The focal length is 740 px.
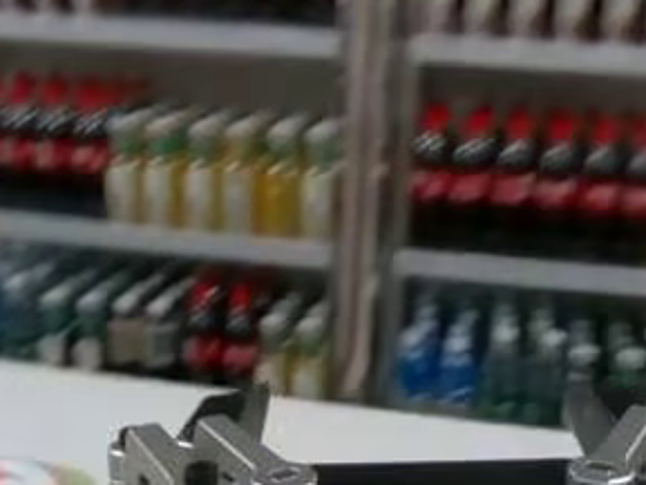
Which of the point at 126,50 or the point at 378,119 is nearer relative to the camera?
the point at 378,119

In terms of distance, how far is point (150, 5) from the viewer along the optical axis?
1326 millimetres

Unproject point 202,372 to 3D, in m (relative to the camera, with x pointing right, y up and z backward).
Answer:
(-0.217, -0.238, -1.398)

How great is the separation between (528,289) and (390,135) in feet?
1.57

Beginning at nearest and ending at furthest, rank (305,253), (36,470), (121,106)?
(36,470) → (305,253) → (121,106)

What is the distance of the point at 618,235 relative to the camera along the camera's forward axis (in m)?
1.19

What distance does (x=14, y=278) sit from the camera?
1480 millimetres

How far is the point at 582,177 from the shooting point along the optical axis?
3.868 feet

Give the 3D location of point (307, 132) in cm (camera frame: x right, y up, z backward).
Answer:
(-2.3, 19.2, -130.6)

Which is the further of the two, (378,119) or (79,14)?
(79,14)

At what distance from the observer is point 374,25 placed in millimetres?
1092

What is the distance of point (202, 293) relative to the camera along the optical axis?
1.40 m

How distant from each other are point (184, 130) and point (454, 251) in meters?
0.54

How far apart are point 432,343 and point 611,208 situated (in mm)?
390

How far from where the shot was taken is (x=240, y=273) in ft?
4.91

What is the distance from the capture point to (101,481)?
480mm

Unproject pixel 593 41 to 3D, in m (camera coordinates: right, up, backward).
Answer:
(0.443, 0.329, -1.166)

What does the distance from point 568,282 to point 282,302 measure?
21.37 inches

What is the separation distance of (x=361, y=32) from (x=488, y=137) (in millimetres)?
286

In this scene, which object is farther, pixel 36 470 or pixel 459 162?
pixel 459 162

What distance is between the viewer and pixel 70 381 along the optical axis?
2.005ft

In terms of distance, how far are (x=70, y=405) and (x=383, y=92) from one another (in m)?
0.71

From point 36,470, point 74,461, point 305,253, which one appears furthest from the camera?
point 305,253
